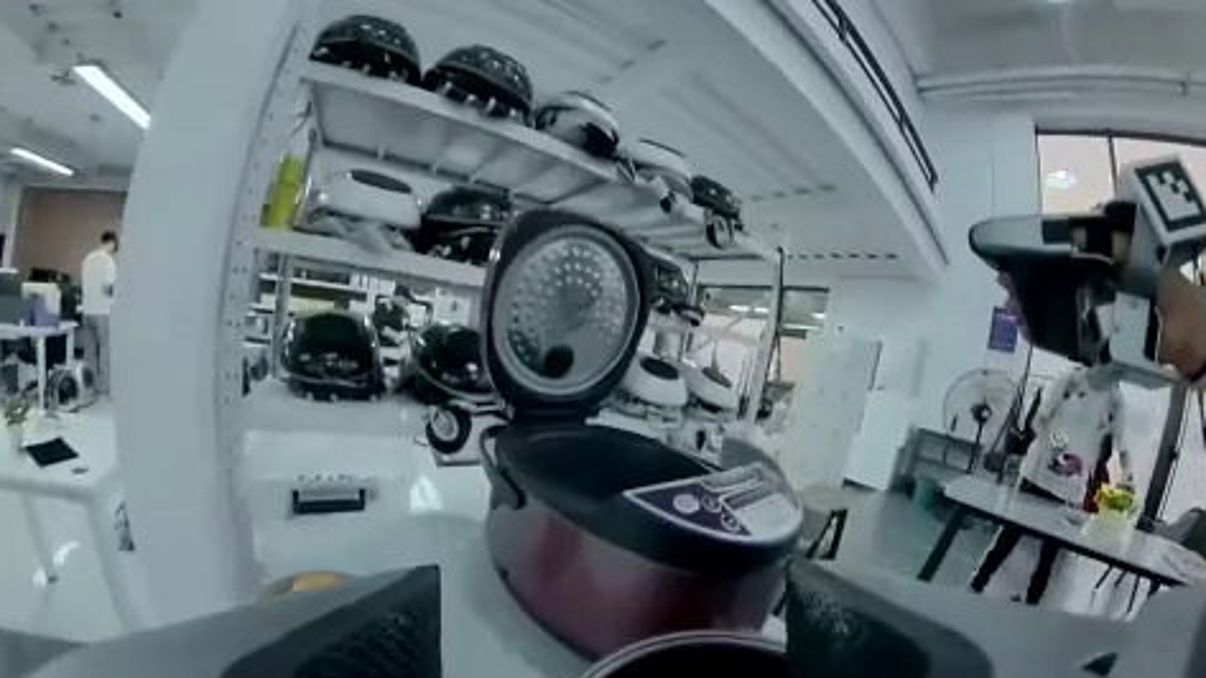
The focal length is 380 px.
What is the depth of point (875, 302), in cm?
427.6
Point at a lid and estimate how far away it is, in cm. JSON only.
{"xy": [572, 286], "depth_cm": 51.3}
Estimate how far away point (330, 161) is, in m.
1.120
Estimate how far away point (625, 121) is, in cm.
250.4
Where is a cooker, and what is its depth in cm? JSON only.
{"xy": [623, 539], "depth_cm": 27.3}
